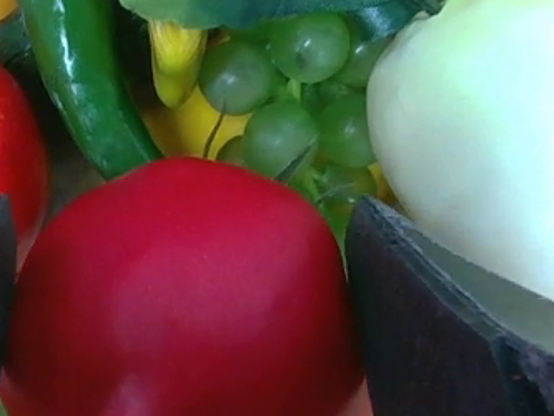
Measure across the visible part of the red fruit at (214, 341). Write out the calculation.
Physical span: about 6.0 cm
Edge pixels: (9, 341), (355, 341)
Span in pixels = 355 - 9 = 346 px
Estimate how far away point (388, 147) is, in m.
0.15
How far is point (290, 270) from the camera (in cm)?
12.2
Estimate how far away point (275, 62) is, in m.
0.17
